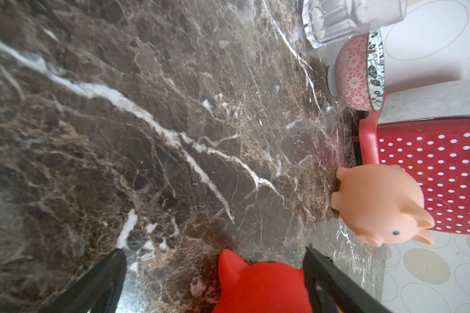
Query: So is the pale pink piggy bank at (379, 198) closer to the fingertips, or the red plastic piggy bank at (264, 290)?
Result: red plastic piggy bank
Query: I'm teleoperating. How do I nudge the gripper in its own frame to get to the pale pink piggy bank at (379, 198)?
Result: right: 23.8 cm, down: 7.6 cm, forward: 14.1 cm
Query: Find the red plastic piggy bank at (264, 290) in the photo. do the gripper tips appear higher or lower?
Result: higher
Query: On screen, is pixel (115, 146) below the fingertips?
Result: no
